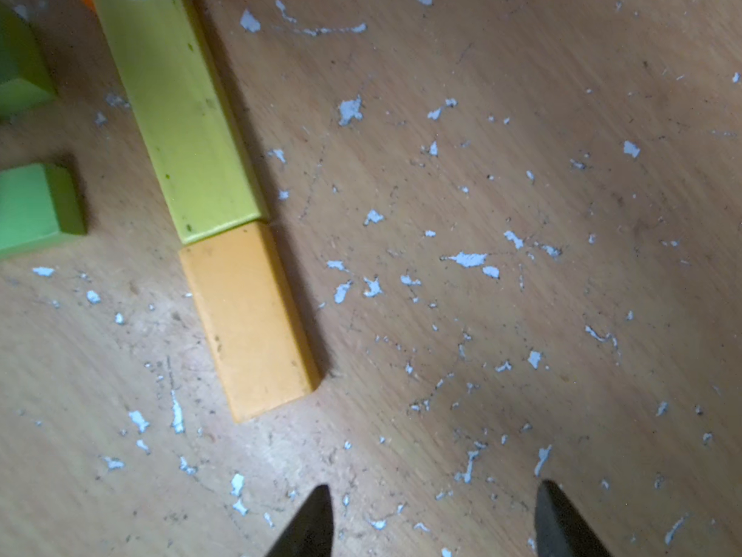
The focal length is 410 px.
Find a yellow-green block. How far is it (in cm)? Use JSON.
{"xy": [152, 28], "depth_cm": 14.4}
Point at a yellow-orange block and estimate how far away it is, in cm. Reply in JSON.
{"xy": [266, 368], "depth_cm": 14.1}
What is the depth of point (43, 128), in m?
0.152
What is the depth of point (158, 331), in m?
0.153
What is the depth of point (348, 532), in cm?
15.6
